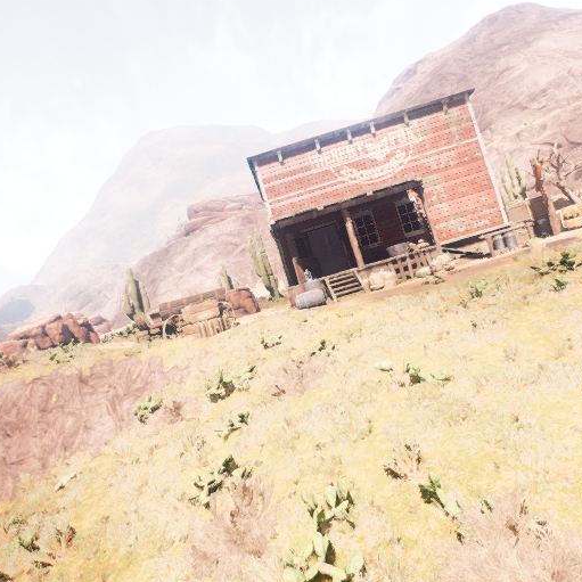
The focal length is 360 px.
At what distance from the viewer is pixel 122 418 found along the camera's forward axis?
9187mm

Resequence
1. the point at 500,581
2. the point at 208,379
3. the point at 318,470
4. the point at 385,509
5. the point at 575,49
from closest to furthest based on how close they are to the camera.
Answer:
the point at 500,581
the point at 385,509
the point at 318,470
the point at 208,379
the point at 575,49

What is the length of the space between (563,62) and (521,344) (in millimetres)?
44831

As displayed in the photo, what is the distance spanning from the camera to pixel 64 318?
60.6ft

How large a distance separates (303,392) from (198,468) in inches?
92.1

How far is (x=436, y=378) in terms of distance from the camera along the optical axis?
6017 mm

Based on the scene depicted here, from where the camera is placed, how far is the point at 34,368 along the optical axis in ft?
35.0

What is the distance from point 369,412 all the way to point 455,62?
58.9m

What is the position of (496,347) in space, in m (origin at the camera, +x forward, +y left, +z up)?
(6.39, -3.46, -0.95)

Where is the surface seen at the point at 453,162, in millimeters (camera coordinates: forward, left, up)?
(16389, -7256, 5795)

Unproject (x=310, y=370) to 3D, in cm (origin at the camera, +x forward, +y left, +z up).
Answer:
(767, -38, -164)

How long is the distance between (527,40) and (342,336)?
176 feet

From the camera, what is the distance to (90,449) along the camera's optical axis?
8495 millimetres

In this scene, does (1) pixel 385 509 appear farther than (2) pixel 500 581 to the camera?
Yes

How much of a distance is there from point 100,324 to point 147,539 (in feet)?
186

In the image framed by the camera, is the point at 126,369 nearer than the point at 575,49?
Yes

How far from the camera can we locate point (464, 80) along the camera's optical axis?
45.0 metres

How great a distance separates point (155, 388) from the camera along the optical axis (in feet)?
32.2

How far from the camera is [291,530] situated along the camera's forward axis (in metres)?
4.45

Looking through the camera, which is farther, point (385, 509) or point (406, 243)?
point (406, 243)

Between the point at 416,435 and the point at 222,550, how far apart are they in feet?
9.29

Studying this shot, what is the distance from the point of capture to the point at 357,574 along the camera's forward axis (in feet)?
11.0

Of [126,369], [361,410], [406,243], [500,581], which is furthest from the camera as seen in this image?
[406,243]
